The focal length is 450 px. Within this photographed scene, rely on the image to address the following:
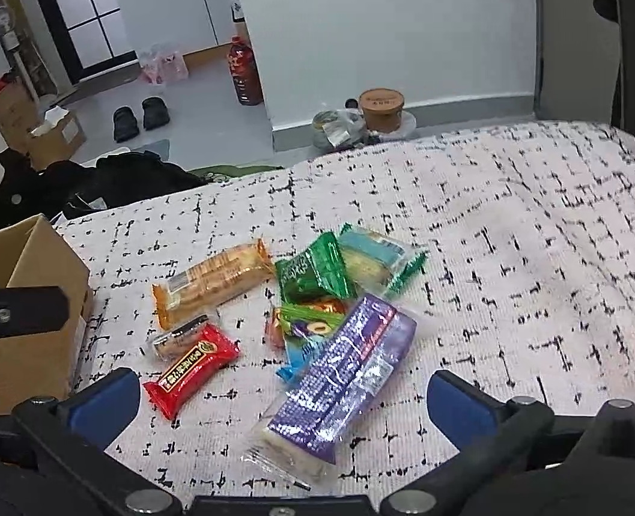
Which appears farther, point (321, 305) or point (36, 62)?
point (36, 62)

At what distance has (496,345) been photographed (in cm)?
27.1

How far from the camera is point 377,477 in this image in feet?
0.738

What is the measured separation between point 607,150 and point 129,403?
0.446 m

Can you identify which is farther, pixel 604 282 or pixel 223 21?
pixel 223 21

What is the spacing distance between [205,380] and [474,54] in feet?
4.414

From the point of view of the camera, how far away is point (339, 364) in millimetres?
247

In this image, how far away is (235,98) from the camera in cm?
181.1

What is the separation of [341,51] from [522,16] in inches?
23.70

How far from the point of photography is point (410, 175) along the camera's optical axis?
1.344 ft

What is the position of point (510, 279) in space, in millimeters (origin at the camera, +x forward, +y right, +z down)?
(300, 138, 15)

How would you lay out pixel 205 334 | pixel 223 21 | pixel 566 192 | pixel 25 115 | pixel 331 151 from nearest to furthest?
pixel 205 334 → pixel 566 192 → pixel 331 151 → pixel 25 115 → pixel 223 21

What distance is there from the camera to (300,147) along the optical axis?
142.6 centimetres

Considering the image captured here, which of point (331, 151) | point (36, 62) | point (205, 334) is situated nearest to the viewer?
point (205, 334)

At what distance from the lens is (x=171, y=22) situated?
2.142m

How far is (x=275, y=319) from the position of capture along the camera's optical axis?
297 mm

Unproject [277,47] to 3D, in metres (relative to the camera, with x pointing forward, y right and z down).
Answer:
(1.249, -0.112, -0.637)

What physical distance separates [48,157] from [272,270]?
1.746 m

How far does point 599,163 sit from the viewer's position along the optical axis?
362mm

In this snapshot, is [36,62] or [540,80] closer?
[540,80]

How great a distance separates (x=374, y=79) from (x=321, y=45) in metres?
0.200

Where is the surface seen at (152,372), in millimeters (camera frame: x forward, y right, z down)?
(310, -121, 85)

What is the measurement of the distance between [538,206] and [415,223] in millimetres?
105
